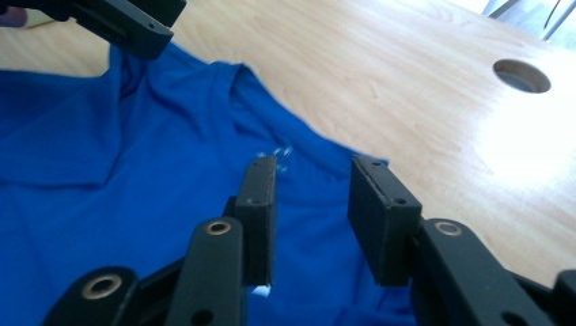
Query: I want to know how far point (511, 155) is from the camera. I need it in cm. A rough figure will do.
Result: 21 cm
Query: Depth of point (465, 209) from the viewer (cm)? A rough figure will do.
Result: 18 cm
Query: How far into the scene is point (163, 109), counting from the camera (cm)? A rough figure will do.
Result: 22 cm
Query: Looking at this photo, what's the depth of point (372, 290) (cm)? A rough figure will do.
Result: 15 cm
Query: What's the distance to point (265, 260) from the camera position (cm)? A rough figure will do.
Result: 8 cm
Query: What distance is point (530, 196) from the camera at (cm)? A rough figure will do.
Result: 19 cm
